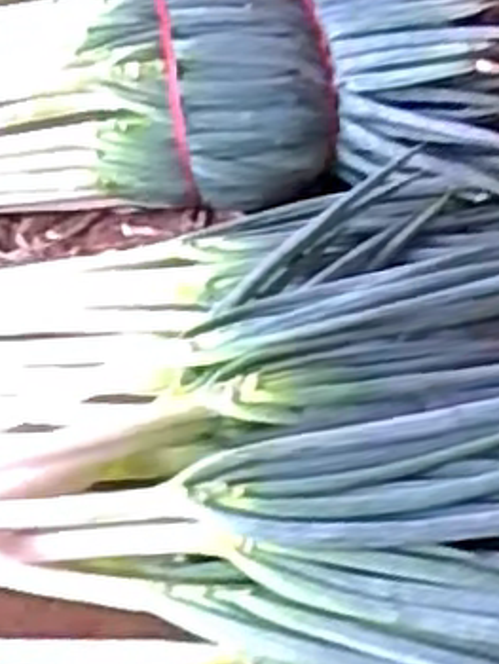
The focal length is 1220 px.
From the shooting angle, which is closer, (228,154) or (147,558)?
(147,558)

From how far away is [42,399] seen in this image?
112.7cm

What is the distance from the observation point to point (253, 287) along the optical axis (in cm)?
123.3

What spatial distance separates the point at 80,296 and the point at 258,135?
0.292m

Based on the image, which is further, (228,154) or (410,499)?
(228,154)

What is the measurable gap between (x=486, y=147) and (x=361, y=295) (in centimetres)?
34.8

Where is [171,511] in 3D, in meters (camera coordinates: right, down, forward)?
(-0.060, 0.137, 0.943)

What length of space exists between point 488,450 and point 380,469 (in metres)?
0.092

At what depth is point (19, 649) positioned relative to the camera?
3.023 feet

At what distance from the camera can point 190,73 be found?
1.335 m

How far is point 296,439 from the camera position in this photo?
3.214ft

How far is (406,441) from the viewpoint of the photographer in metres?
0.987

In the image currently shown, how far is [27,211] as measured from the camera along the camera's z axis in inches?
55.27

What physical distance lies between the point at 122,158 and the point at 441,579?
2.114ft

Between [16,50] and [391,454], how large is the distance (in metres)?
0.739

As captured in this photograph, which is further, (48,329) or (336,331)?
(48,329)

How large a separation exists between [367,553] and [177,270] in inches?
16.55

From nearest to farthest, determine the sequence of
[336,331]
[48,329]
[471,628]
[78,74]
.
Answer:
[471,628]
[336,331]
[48,329]
[78,74]

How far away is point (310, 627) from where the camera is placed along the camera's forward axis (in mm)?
908

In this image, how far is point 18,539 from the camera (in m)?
0.938

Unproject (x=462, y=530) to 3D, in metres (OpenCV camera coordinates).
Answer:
(0.159, 0.148, 0.949)

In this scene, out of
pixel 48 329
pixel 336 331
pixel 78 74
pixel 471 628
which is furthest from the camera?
pixel 78 74

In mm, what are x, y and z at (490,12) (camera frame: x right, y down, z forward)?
(266, -353, 1345)
